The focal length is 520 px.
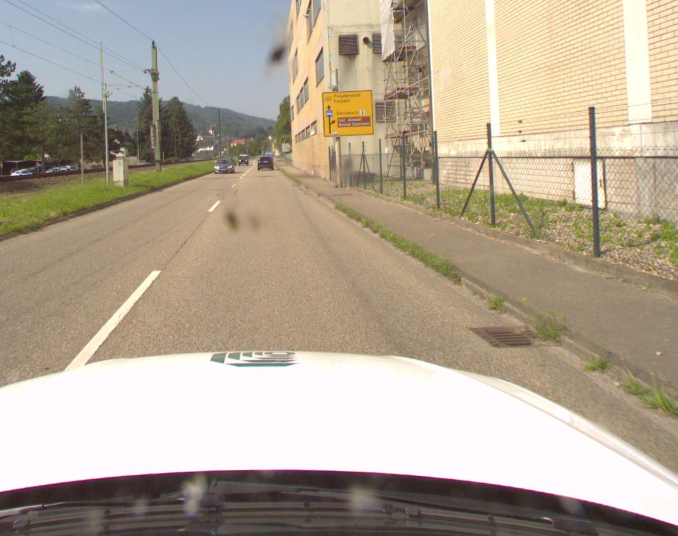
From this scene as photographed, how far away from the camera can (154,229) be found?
1128 cm

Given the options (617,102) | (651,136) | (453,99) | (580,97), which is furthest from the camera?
(453,99)

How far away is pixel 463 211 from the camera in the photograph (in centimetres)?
1130

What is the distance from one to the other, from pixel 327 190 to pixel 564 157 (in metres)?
12.6

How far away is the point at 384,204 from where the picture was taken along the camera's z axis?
602 inches

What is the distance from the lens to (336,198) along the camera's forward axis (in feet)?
59.6

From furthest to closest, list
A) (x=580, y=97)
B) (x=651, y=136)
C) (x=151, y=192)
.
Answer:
1. (x=151, y=192)
2. (x=580, y=97)
3. (x=651, y=136)

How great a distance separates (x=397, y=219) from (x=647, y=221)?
185 inches

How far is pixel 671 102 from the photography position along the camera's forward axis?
803cm

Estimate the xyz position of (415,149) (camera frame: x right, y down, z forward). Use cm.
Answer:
(397, -637, 2860)

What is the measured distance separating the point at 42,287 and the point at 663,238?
8007 millimetres

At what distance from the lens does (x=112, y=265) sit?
753cm

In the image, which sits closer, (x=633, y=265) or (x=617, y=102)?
(x=633, y=265)

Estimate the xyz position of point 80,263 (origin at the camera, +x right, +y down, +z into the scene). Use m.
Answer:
(-3.96, -0.01, 7.52)

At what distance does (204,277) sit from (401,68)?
24032 mm

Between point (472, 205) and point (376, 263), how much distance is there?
5.11m

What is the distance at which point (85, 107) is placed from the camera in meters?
62.5

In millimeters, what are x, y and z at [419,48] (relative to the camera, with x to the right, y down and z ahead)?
(3744, -10200, 24075)

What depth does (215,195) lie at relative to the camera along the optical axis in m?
21.5

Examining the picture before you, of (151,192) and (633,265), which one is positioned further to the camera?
(151,192)

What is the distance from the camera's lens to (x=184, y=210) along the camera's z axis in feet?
50.9

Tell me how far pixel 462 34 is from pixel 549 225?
8.09m

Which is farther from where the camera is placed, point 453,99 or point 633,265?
point 453,99
